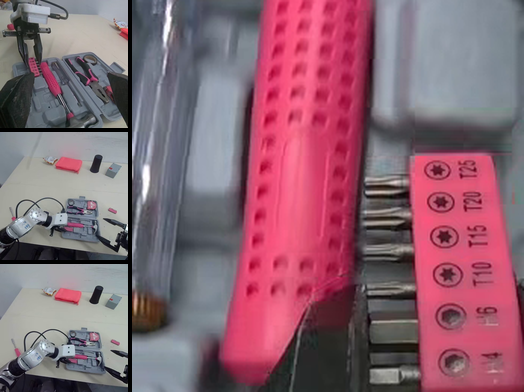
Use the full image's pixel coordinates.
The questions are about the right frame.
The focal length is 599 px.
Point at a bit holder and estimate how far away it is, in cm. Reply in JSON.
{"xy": [461, 245], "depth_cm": 9.8}
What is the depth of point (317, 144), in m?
0.10
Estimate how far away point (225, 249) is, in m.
0.11
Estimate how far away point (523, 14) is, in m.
0.12
